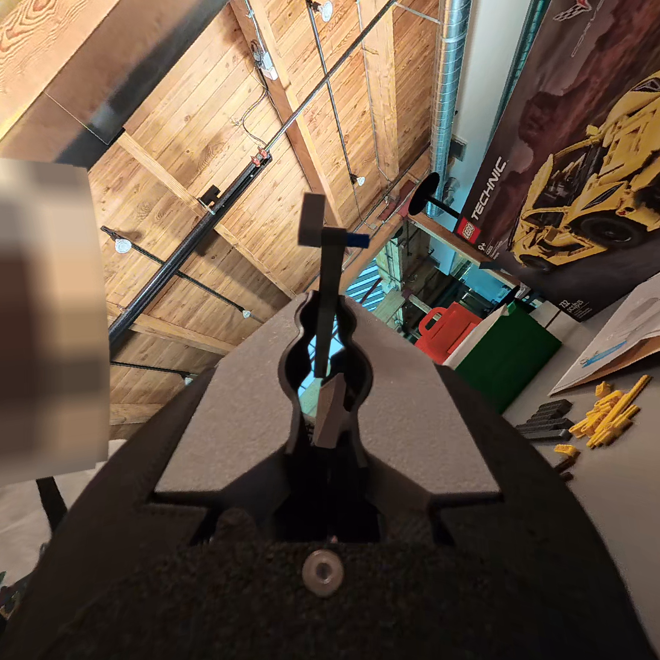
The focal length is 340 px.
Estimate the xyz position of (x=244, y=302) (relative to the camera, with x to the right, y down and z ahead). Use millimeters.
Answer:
(-1226, -384, 4954)

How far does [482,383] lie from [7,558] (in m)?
0.60

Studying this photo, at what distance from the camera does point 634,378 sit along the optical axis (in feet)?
0.93

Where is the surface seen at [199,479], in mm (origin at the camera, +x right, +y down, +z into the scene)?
(-25, 29, 66)

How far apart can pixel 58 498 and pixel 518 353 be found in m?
0.62

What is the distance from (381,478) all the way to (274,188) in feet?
14.06

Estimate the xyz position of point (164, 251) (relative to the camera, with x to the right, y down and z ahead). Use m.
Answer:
(-1.642, -0.769, 3.426)

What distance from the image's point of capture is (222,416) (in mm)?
79

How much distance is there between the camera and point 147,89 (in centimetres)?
144.7

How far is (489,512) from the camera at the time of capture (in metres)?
0.06

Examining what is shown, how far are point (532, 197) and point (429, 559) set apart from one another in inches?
21.34

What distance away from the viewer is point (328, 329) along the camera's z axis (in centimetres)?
15.9

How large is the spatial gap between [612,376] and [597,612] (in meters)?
0.35

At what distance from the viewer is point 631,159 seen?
0.37m

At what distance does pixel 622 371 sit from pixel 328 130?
4.38 m

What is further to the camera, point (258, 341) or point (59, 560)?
point (258, 341)

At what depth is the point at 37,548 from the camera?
0.28 metres

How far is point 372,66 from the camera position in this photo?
12.359ft

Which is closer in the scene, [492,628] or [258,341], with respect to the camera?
[492,628]

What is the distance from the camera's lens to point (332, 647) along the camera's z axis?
42mm
